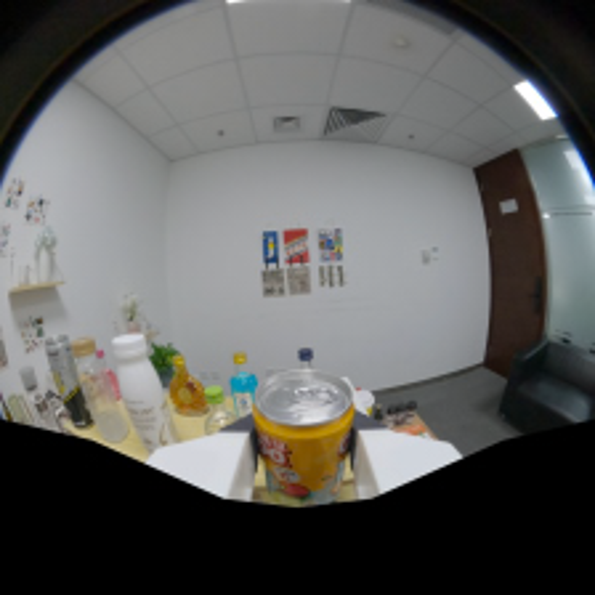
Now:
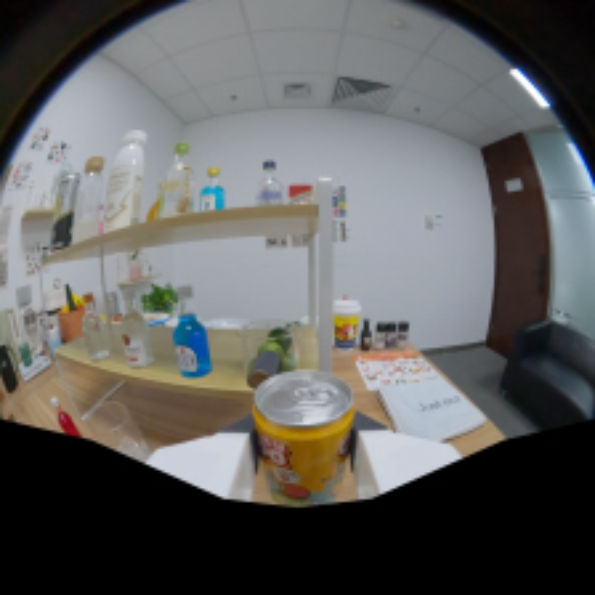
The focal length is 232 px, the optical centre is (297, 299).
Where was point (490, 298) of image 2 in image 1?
[486, 322]
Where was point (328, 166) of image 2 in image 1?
[322, 206]
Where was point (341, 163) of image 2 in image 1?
[335, 202]
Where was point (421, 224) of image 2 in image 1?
[417, 259]
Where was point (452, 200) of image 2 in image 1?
[447, 230]
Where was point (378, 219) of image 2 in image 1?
[375, 259]
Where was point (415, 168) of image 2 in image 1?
[410, 201]
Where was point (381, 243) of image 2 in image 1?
[378, 283]
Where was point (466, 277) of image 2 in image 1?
[462, 306]
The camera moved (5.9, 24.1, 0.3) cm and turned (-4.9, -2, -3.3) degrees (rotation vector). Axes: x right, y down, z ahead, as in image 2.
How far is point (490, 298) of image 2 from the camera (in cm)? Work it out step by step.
In image 1: (486, 322)
Lens distortion: too large to triangulate
Depth by eye ≈ 204.6 cm
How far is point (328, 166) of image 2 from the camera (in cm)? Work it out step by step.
In image 1: (322, 206)
Lens distortion: too large to triangulate
Depth by eye ≈ 182.9 cm
